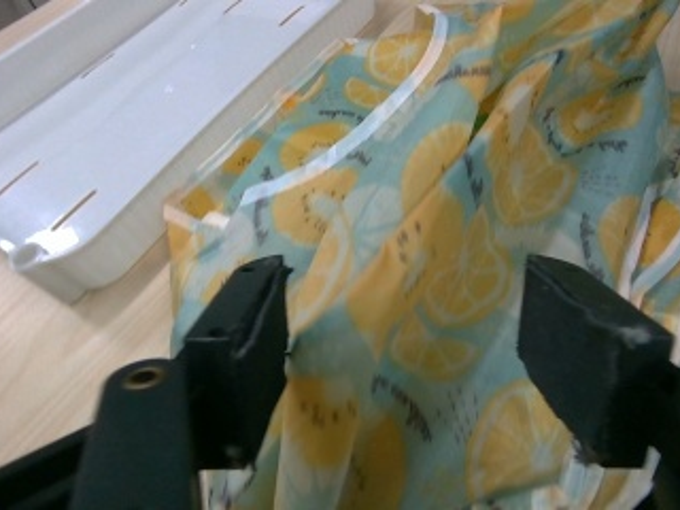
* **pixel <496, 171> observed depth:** 17 cm.
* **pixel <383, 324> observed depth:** 11 cm.
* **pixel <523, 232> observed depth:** 18 cm.
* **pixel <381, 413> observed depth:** 14 cm.
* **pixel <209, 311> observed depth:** 8 cm.
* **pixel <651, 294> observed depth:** 18 cm.
